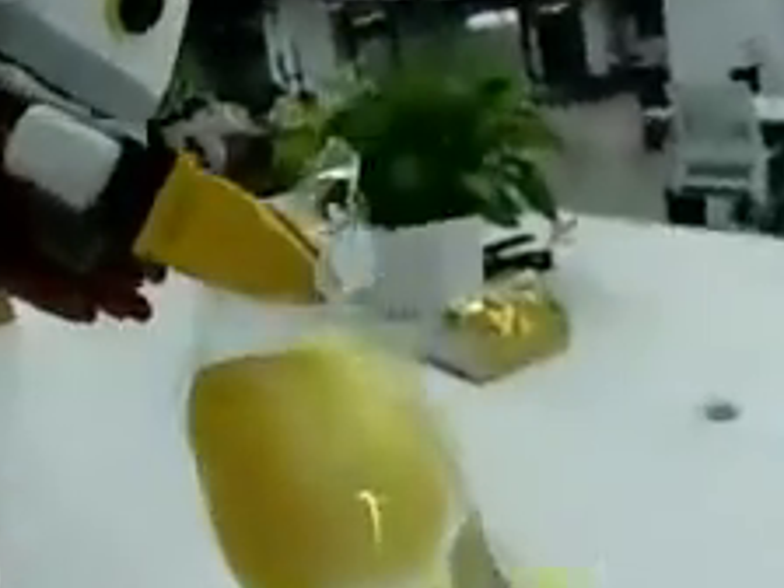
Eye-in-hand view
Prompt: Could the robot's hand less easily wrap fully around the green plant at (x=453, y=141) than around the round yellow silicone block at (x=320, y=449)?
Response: Yes

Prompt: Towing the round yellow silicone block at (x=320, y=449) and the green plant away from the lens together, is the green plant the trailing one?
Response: No

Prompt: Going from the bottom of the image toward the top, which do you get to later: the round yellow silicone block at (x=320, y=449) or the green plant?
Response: The green plant

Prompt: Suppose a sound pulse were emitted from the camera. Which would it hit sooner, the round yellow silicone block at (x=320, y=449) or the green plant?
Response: The round yellow silicone block

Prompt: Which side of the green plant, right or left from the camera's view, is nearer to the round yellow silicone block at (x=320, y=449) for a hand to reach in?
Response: Left

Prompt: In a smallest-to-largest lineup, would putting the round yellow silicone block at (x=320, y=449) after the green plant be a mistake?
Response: Yes

